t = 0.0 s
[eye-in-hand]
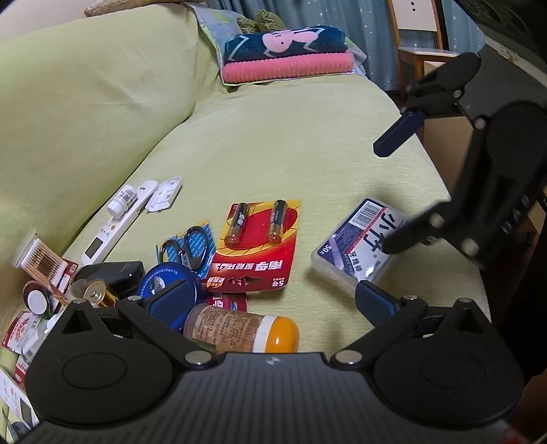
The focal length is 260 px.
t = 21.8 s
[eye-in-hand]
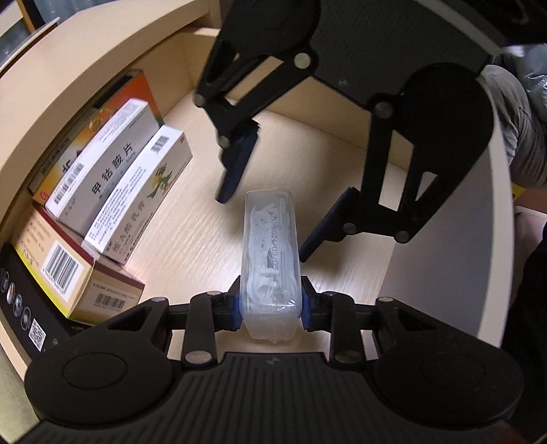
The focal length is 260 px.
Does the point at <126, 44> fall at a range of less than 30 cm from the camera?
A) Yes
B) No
A

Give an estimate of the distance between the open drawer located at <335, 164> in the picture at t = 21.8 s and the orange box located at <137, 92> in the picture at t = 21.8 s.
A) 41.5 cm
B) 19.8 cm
B

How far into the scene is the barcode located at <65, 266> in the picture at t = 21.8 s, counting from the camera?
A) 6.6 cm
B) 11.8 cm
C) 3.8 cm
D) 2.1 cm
B

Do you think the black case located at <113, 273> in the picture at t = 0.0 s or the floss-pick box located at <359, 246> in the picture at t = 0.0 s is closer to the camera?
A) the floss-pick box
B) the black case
A

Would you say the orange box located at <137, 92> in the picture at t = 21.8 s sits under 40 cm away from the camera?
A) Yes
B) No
A

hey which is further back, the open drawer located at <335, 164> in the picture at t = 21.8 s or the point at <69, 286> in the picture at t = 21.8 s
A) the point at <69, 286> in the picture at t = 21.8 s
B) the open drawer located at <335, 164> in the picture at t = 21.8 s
B

